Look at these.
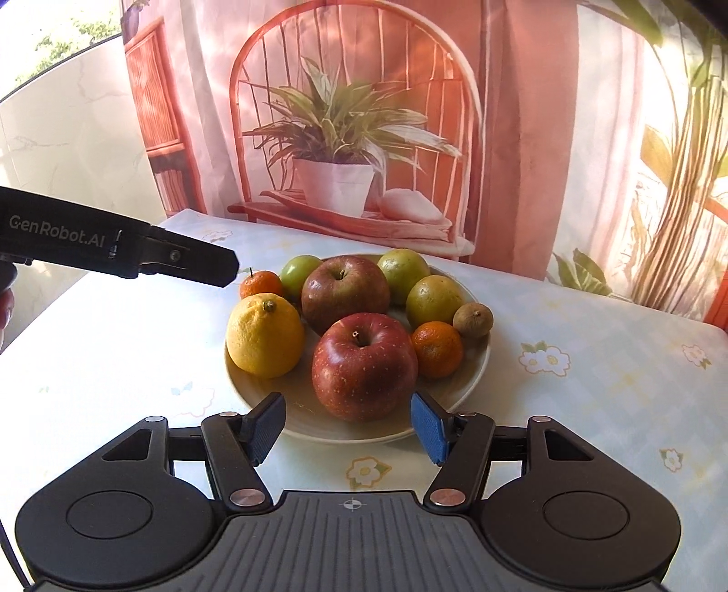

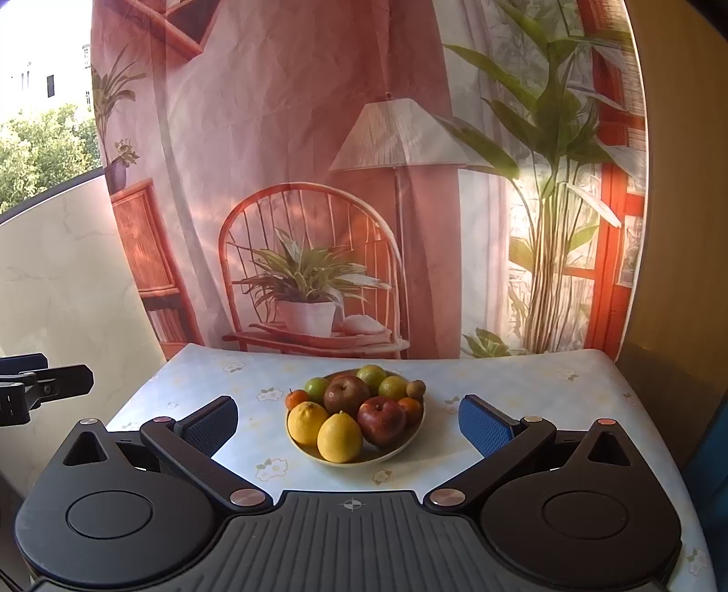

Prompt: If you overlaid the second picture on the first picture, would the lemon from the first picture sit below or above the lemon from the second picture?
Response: above

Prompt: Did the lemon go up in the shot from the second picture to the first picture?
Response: yes

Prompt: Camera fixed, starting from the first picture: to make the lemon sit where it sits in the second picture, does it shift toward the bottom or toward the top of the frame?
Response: toward the bottom

